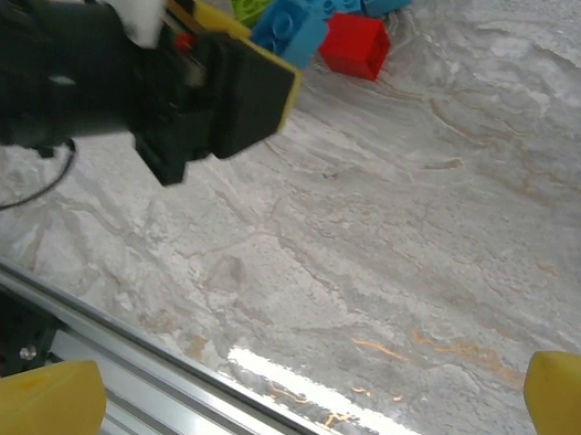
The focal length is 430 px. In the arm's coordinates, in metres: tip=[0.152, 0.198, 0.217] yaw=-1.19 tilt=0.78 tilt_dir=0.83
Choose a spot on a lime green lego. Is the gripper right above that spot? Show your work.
Lime green lego: at (250, 0)
Where the gripper would land: (438, 338)
Offset right in the image ≈ -0.130 m
Offset up in the image ≈ 0.281 m
Image right, in the arm's axes = (cos(yaw), sin(yaw)) = (cos(-1.19), sin(-1.19)) = (0.372, -0.928)
Image up, in the arm's axes = (-sin(yaw), cos(yaw)) = (0.928, 0.372)
Move = offset right × image right + offset up × image up = -0.130 × (0.372, -0.928) + 0.281 × (0.928, 0.372) = (0.212, 0.225) m
Target = tip + move = (0.152, 0.198) + (0.212, 0.225) = (0.364, 0.423) m
Length of the move = √(0.212² + 0.225²) = 0.309 m
Lined up (within 0.02 m)? 0.309 ≥ 0.02, so no
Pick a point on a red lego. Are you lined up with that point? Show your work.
Red lego: at (354, 50)
Where the gripper would land: (438, 338)
Offset right in the image ≈ -0.035 m
Offset up in the image ≈ 0.195 m
Image right, in the arm's axes = (cos(yaw), sin(yaw)) = (cos(-1.19), sin(-1.19)) = (0.372, -0.928)
Image up, in the arm's axes = (-sin(yaw), cos(yaw)) = (0.928, 0.372)
Move = offset right × image right + offset up × image up = -0.035 × (0.372, -0.928) + 0.195 × (0.928, 0.372) = (0.168, 0.105) m
Target = tip + move = (0.152, 0.198) + (0.168, 0.105) = (0.320, 0.303) m
Length of the move = √(0.168² + 0.105²) = 0.198 m
Lined up (within 0.02 m)? 0.198 ≥ 0.02, so no
